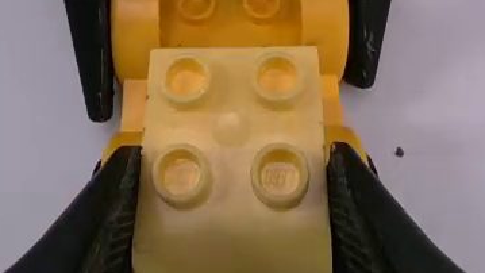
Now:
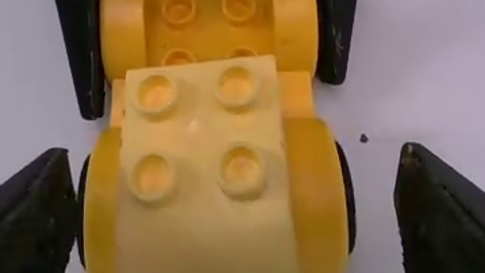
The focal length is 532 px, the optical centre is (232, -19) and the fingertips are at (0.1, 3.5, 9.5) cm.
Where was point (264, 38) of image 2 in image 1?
[289, 38]
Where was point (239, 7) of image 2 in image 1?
[262, 3]
